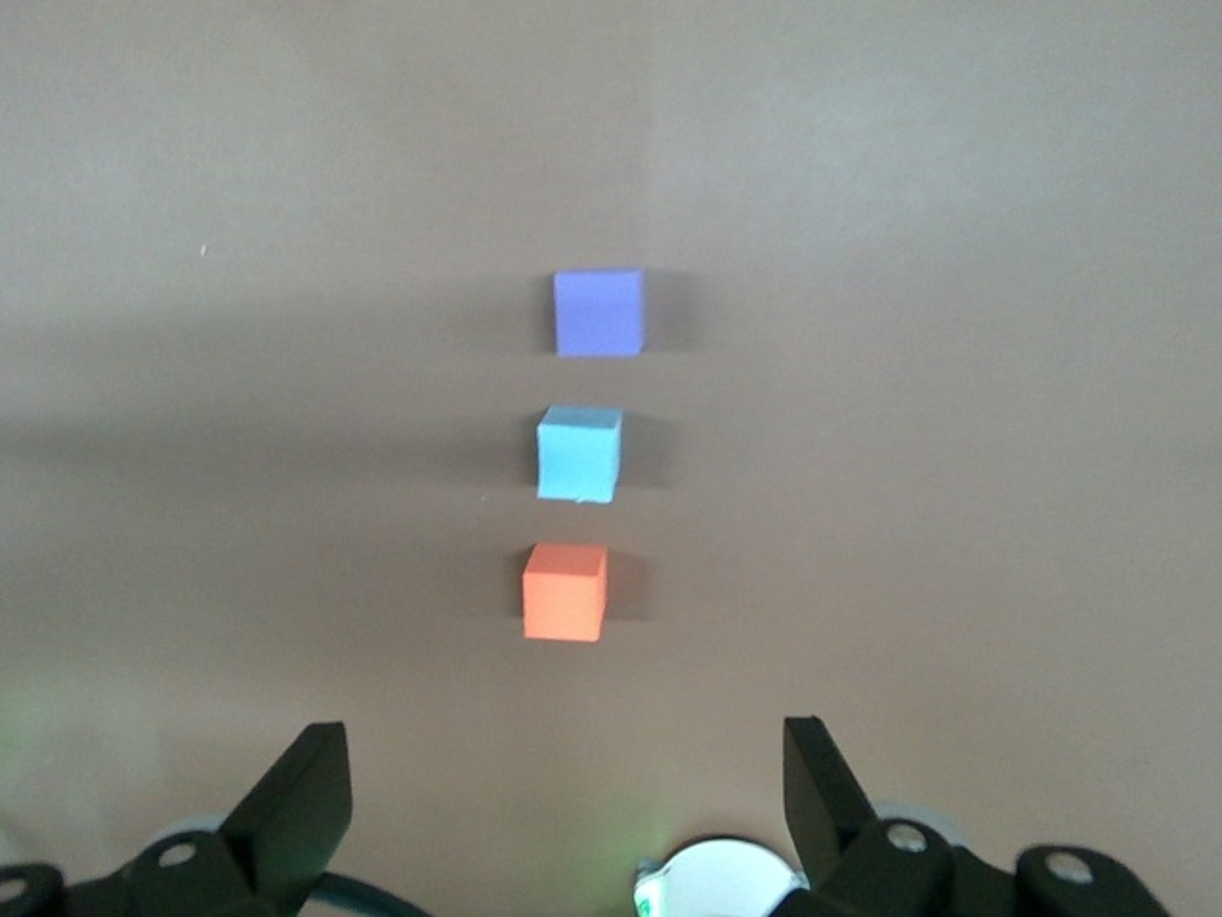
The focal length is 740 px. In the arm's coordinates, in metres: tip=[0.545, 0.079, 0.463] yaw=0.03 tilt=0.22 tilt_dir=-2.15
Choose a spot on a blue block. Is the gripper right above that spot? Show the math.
Blue block: pixel (579, 438)
Where the gripper would land: (667, 371)
Offset right in the image ~ -0.063 m
Offset up in the image ~ -0.041 m
Image right, in the arm's axes = (cos(yaw), sin(yaw)) = (cos(0.03), sin(0.03)) = (1.000, 0.030)
Image up, in the arm's axes = (-sin(yaw), cos(yaw)) = (-0.030, 1.000)
Move = offset right * image right + offset up * image up = -0.063 * (1.000, 0.030) + (-0.041) * (-0.030, 1.000) = (-0.062, -0.043) m
Target = tip + move = (0.545, 0.079) + (-0.062, -0.043) = (0.483, 0.036) m
Length of the move = sqrt((-0.062)**2 + (-0.043)**2) = 0.075 m
Lined up (within 0.02 m)? 0.075 >= 0.02, so no
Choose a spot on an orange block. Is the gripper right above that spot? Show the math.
Orange block: pixel (566, 574)
Where the gripper would land: (667, 371)
Offset right in the image ~ -0.079 m
Offset up in the image ~ -0.160 m
Image right, in the arm's axes = (cos(yaw), sin(yaw)) = (cos(0.03), sin(0.03)) = (1.000, 0.030)
Image up, in the arm's axes = (-sin(yaw), cos(yaw)) = (-0.030, 1.000)
Move = offset right * image right + offset up * image up = -0.079 * (1.000, 0.030) + (-0.160) * (-0.030, 1.000) = (-0.074, -0.162) m
Target = tip + move = (0.545, 0.079) + (-0.074, -0.162) = (0.471, -0.083) m
Length of the move = sqrt((-0.074)**2 + (-0.162)**2) = 0.178 m
Lined up (within 0.02 m)? 0.178 >= 0.02, so no
